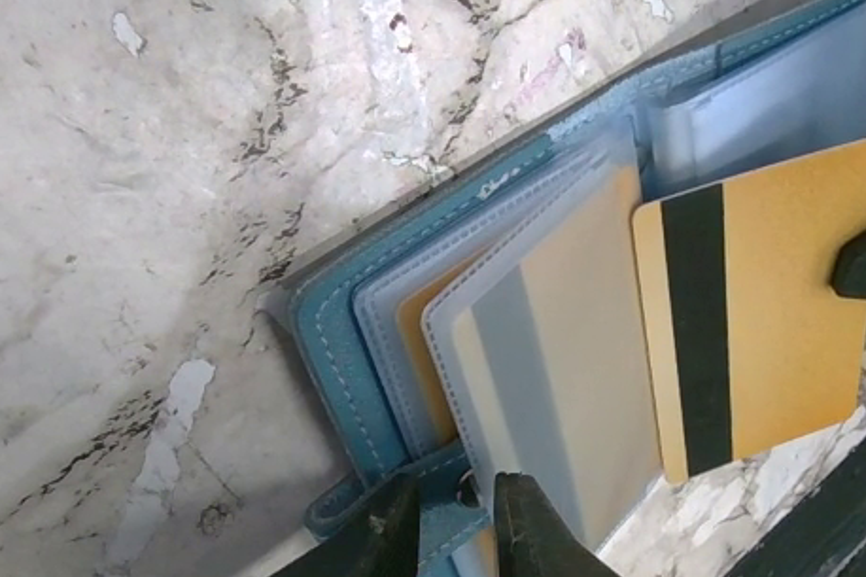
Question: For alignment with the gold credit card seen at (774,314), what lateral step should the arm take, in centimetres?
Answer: Around 7.0 centimetres to the right.

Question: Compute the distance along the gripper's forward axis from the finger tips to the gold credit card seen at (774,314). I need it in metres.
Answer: Approx. 0.048 metres.

